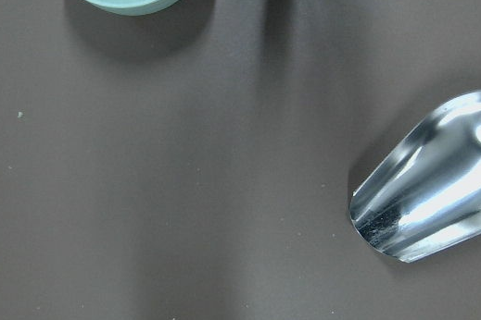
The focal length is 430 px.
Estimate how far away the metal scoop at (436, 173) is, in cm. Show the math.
Actual size ≈ 9.6 cm
Endpoints: (416, 126), (465, 239)
Apparent size = √((465 - 416)² + (239 - 126)²) = 123 px
Depth = focal length · actual size / apparent size = 430 · 9.6 / 123 = 33.6 cm
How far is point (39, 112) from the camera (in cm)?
38.4
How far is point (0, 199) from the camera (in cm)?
38.7
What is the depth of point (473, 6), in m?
0.343
